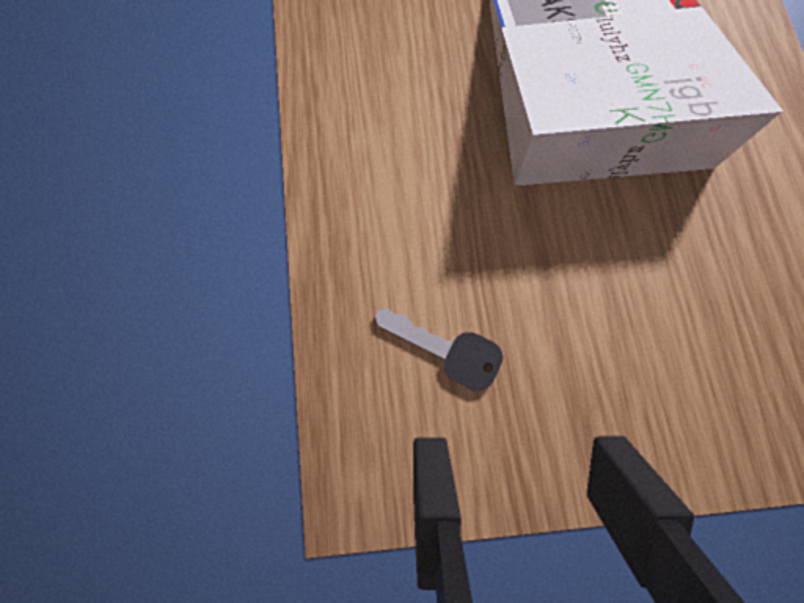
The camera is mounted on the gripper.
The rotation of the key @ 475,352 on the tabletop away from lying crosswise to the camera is 27°.
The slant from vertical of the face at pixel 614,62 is 72°.
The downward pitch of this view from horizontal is 76°.
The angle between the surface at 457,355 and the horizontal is 1°.
